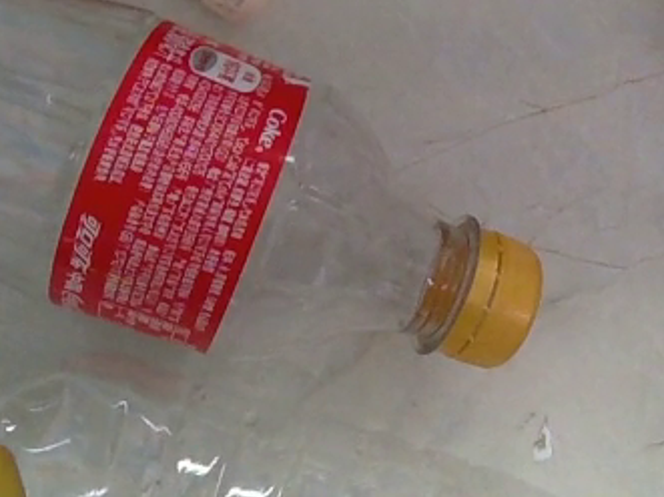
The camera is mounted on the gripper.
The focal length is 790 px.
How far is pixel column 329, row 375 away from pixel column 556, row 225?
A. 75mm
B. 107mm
A
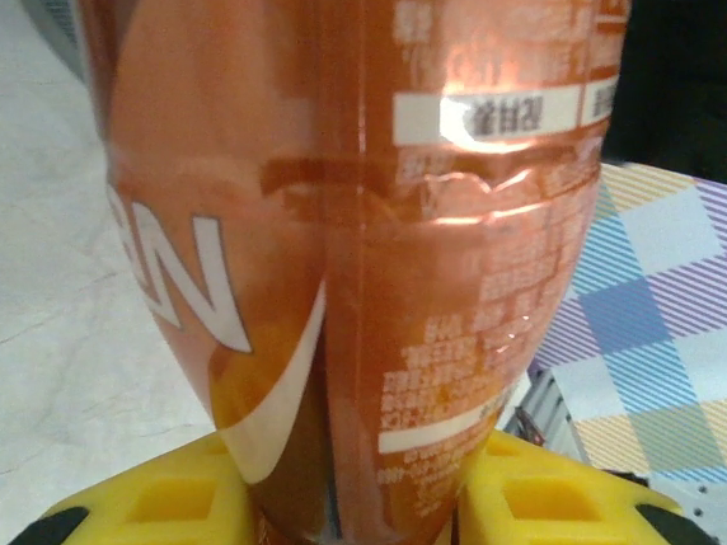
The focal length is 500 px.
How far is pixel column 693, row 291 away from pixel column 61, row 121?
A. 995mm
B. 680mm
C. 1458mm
B
